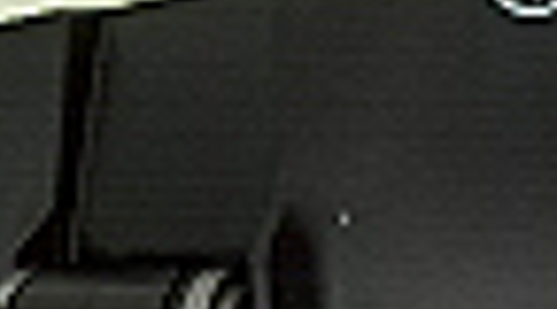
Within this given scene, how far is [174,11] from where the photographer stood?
2.035 feet

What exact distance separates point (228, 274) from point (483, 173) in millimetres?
168

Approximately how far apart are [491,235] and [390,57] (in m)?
0.128

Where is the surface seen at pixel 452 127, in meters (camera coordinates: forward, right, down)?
(0.470, 0.106, -0.017)

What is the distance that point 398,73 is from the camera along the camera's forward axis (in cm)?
48.4

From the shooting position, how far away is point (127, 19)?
636mm

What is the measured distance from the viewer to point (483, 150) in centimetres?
46.4

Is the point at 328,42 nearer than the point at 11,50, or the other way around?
the point at 328,42

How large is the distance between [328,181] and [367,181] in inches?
0.96

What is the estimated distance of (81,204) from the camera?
0.584 m

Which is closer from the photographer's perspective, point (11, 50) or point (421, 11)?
point (421, 11)

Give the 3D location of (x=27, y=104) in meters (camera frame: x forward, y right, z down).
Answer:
(0.599, -0.223, -0.045)

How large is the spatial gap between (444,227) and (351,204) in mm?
57

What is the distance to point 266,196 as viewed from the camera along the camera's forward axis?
521mm

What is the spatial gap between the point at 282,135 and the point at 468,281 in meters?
0.147

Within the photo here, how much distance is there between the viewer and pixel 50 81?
1.952 ft

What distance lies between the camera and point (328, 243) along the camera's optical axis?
18.56 inches

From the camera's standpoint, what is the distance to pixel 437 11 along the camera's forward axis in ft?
1.587

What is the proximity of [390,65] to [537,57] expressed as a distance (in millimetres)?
85

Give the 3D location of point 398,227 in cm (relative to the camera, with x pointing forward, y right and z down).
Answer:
(46.6, 7.3, 4.6)

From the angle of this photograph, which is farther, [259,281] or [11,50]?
[11,50]
